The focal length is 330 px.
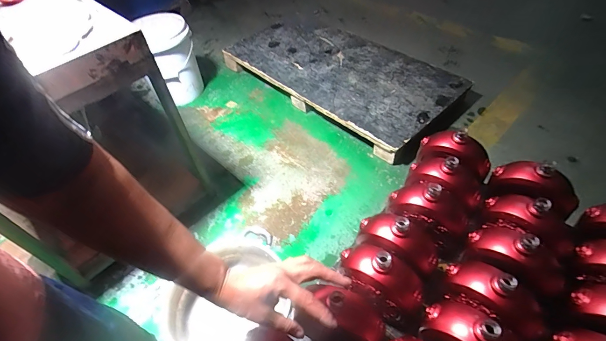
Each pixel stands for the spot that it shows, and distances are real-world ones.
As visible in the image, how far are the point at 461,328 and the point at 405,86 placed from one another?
1.192 metres

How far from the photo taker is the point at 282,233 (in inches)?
47.85

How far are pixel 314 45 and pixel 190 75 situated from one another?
0.648 metres

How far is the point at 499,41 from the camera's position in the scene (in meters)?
1.682

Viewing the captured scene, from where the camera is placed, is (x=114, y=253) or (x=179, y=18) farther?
(x=179, y=18)

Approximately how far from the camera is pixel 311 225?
123.5cm

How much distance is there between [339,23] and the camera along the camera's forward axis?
1.992 metres

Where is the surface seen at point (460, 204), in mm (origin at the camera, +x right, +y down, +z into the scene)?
(283, 62, 602)

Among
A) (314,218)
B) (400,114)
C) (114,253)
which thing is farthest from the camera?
(400,114)

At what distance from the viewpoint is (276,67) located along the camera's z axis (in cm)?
164.3

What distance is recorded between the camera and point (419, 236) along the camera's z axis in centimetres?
53.1

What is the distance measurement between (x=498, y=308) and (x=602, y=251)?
0.679 ft

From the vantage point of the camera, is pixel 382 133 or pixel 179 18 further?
pixel 179 18

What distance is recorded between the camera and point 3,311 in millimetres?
428

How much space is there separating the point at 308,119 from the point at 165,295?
94.5 cm

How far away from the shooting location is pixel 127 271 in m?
1.153

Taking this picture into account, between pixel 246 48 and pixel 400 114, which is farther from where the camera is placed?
pixel 246 48

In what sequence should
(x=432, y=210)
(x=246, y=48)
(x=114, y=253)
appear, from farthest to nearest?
(x=246, y=48)
(x=432, y=210)
(x=114, y=253)

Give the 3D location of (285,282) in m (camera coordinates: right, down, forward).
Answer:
(-0.022, 0.136, 0.406)

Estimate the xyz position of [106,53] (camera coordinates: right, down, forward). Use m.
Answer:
(-0.466, -0.278, 0.792)

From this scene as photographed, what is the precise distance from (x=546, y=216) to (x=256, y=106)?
1.360m

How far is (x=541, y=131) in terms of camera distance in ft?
4.684

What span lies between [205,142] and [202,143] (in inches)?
0.54
